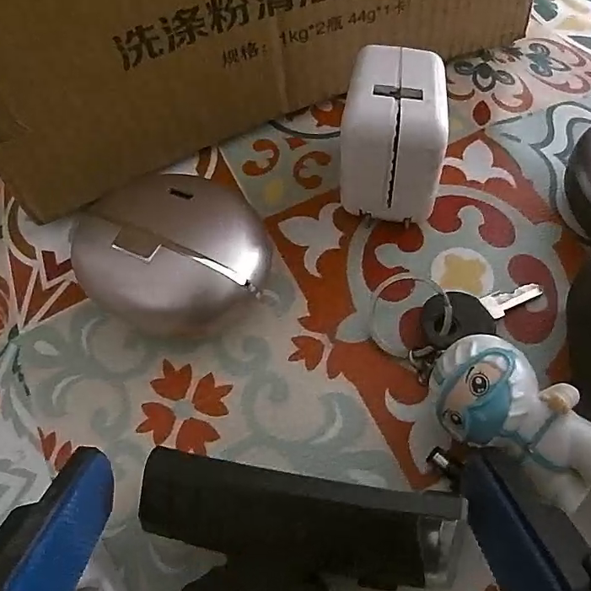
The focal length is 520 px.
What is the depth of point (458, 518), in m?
0.096
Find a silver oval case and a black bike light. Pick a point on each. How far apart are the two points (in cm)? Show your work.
Silver oval case: at (174, 271), depth ≈ 13.4 cm
Black bike light: at (300, 523), depth ≈ 10.1 cm
Gap across the image ≈ 6.4 cm
Depth gap = 13.4 - 10.1 = 3.3 cm
Total distance = √(gap across the image² + depth gap²) = √(6.4² + 3.3²) = 7.2 cm
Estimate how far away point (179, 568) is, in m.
0.123
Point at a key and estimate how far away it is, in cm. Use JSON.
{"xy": [469, 317], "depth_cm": 14.1}
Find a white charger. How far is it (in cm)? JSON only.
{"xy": [397, 136], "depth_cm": 13.0}
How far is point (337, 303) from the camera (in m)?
0.154
